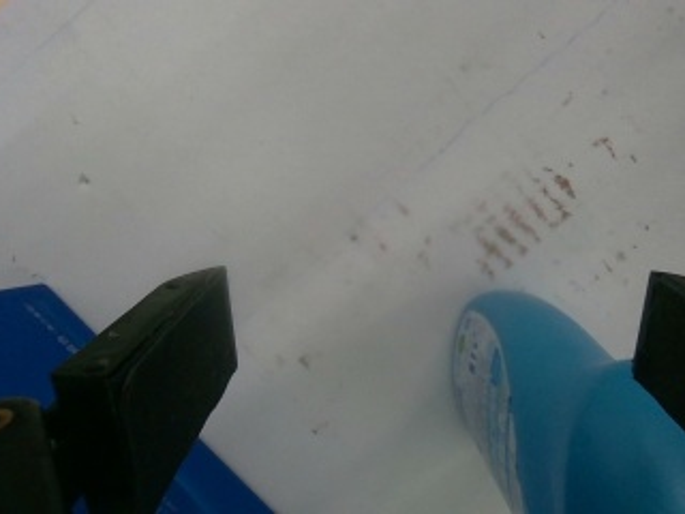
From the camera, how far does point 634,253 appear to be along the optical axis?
259 mm

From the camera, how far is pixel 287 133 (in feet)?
0.853

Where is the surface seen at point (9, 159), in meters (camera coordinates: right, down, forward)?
(-0.179, -0.053, 0.267)

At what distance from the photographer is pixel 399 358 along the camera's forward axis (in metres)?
0.269

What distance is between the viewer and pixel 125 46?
0.260 meters

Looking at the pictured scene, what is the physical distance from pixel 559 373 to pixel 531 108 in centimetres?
16.7

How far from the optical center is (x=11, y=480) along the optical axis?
0.054m

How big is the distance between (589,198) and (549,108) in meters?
0.057

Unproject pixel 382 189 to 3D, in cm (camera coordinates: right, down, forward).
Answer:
(2.3, -3.8, 26.1)

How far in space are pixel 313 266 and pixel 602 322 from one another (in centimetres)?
17.4

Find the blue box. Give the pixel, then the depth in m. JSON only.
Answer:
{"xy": [5, 343], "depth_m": 0.218}

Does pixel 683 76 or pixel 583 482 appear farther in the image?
pixel 683 76

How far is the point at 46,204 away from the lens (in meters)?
0.269

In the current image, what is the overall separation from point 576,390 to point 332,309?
156 millimetres

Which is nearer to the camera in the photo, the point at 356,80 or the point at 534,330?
the point at 534,330

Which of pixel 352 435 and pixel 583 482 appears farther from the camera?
pixel 352 435

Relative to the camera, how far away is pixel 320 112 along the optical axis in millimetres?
258

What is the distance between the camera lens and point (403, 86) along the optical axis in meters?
0.256
